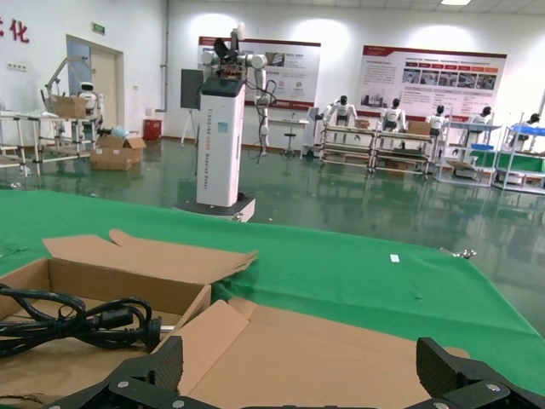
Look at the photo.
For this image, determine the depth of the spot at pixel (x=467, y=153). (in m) It's about 5.71 meters away.
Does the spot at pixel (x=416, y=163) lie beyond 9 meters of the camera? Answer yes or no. no
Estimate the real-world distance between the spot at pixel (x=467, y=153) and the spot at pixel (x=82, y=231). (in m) I get 6.32 meters.
